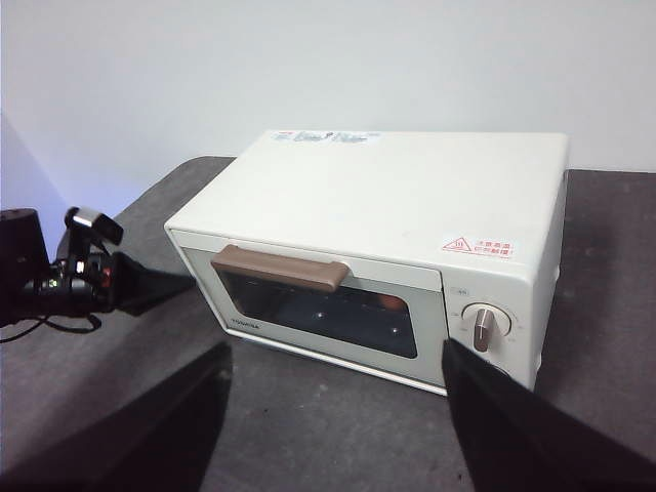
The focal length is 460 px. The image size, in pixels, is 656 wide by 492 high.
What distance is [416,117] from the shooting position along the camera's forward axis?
2.567 feet

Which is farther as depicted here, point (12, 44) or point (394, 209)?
point (12, 44)

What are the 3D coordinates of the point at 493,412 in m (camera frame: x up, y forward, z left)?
(-0.032, 0.089, -0.030)

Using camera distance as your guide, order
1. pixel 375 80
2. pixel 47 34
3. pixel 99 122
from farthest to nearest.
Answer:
1. pixel 99 122
2. pixel 47 34
3. pixel 375 80

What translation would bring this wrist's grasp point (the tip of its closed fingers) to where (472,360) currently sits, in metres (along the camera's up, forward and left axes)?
(0.003, -0.016, -0.030)

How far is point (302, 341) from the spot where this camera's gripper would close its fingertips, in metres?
0.414

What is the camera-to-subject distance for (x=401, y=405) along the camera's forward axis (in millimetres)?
487

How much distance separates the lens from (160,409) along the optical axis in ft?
0.279

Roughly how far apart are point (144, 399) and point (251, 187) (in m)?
0.422

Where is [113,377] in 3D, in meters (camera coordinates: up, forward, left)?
(-0.173, 0.603, 0.289)

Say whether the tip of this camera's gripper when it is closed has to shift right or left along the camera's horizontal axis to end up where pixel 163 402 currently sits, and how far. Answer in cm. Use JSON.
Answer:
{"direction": "left", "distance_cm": 3.4}

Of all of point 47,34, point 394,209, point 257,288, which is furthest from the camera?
point 47,34

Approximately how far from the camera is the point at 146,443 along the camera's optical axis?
78 millimetres

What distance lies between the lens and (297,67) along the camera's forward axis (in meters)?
0.805

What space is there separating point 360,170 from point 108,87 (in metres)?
0.770

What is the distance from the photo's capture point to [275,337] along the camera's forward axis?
550mm

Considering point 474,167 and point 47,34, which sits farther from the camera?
point 47,34

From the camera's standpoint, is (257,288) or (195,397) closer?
(195,397)

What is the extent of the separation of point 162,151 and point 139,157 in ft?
0.259

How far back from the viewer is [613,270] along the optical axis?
56.7cm

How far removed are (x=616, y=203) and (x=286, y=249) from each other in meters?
0.509

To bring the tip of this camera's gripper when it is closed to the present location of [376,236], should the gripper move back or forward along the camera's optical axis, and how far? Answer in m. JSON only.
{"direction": "forward", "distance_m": 0.265}

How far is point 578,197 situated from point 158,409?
28.46 inches

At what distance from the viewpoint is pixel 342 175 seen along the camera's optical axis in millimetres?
475

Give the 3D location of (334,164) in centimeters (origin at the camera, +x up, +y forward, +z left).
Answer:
(8.7, 49.8, 0.2)

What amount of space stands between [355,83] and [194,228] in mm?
449

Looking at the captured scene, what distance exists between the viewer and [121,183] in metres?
1.181
